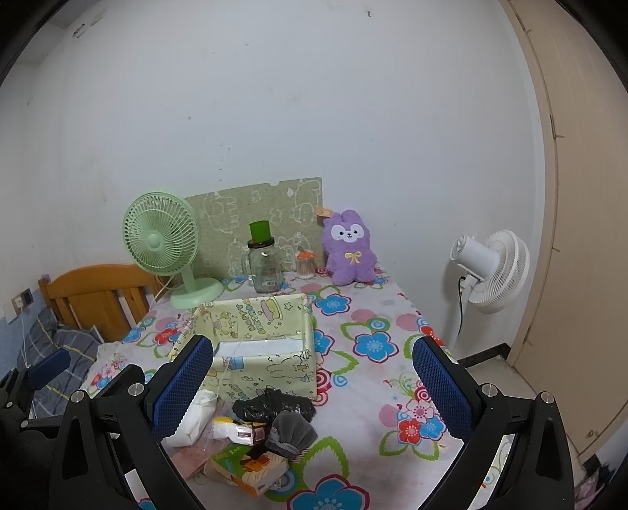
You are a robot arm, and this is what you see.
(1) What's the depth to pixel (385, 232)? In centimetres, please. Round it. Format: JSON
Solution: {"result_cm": 75}
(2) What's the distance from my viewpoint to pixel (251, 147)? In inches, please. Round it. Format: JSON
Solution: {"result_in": 25}
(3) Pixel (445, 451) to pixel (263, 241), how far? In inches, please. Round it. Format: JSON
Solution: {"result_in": 22}
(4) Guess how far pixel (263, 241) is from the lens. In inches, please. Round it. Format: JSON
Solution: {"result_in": 24}
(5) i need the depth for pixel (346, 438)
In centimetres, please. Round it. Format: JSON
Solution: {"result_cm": 24}
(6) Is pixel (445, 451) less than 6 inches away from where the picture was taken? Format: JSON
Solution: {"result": false}
